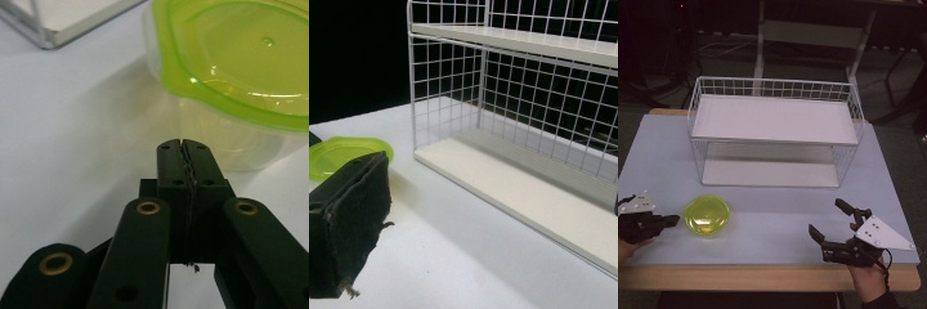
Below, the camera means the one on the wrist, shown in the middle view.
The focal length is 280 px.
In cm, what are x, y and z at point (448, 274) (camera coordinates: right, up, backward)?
(-1.4, -11.4, -26.5)

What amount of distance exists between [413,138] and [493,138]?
0.480 feet

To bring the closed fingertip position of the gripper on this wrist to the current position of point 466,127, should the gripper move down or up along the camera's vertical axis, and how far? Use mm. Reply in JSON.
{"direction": "up", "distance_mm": 61}

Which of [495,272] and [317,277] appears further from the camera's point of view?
[495,272]

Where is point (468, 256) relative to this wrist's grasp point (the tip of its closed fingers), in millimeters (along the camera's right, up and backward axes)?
(-9, -98, -173)

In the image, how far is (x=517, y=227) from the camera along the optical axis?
326 millimetres

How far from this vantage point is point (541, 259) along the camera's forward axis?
28.5 centimetres

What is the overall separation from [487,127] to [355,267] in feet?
1.707

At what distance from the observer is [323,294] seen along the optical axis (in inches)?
2.67

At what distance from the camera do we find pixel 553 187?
378mm

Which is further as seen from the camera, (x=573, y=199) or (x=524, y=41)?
(x=573, y=199)

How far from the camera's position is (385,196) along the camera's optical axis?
0.296ft

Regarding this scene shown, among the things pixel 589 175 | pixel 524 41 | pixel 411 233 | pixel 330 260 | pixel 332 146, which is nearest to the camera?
pixel 330 260

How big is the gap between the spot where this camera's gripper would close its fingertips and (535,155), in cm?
35.9

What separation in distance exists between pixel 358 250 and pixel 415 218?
264mm

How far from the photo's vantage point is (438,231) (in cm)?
31.6

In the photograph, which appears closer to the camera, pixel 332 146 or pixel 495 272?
pixel 495 272

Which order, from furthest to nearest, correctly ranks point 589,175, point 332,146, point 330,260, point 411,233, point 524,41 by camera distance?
point 589,175
point 332,146
point 411,233
point 524,41
point 330,260

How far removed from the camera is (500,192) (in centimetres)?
36.3

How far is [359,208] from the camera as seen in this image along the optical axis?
7.4cm

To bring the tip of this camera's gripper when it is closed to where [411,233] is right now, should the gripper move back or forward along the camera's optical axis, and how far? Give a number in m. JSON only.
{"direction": "forward", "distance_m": 0.198}

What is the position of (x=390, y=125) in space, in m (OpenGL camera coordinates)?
(-0.146, 0.059, -0.573)

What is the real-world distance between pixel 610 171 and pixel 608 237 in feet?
0.579

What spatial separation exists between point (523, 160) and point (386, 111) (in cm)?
35.2

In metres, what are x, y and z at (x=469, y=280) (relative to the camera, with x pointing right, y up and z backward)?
(0.006, -0.117, -0.261)

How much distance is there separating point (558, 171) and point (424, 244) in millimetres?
227

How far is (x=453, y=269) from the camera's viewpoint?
270 mm
